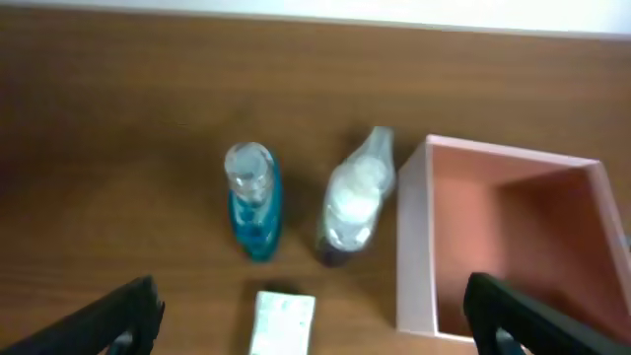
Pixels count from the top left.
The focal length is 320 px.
The distance from the fingertips to the blue bottle at x=254, y=202 is fourteen centimetres.
